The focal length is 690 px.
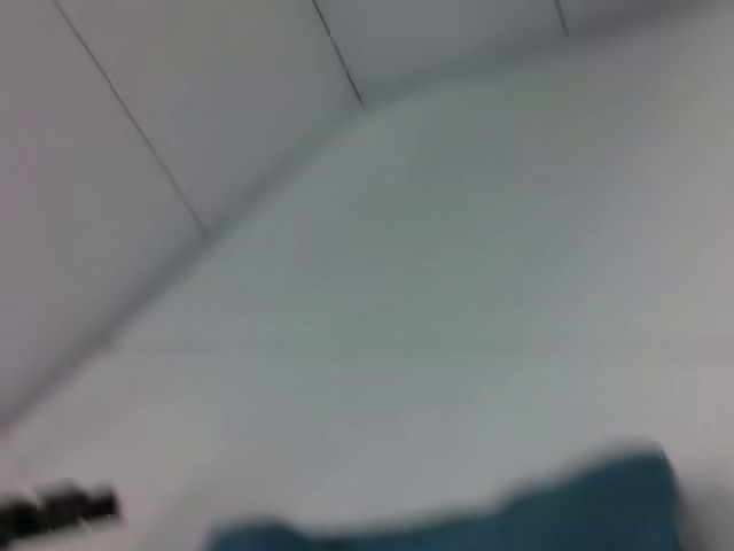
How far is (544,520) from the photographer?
1.012 feet

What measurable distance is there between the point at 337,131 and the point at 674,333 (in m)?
0.673

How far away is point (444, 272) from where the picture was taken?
530 mm

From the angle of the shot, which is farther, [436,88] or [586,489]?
[436,88]

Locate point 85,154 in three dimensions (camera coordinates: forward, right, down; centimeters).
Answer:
(88.0, -36.1, -15.6)

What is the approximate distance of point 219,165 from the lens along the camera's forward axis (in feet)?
3.371

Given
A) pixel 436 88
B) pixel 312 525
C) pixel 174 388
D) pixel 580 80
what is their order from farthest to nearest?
pixel 436 88, pixel 580 80, pixel 174 388, pixel 312 525

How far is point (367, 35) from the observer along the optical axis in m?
1.112

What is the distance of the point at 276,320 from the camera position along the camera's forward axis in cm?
59.5

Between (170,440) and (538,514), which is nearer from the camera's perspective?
(538,514)

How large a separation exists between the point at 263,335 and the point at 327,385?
0.123m

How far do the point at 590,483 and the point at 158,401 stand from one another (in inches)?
15.21

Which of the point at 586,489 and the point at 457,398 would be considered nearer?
the point at 586,489

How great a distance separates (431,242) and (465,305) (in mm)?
109

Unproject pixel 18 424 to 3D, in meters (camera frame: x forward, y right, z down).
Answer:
(0.679, -0.343, 0.141)

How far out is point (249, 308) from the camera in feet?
2.110

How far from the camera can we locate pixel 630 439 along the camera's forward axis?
328mm

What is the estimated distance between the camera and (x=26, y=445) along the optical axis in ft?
2.066

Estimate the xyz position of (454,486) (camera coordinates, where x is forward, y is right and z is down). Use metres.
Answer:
(0.353, 0.041, 0.105)

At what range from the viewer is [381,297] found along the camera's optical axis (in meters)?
0.545

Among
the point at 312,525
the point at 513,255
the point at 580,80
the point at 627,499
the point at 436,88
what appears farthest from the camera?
the point at 436,88

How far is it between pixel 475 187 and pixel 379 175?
0.164 m

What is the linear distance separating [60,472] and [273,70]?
2.356 ft
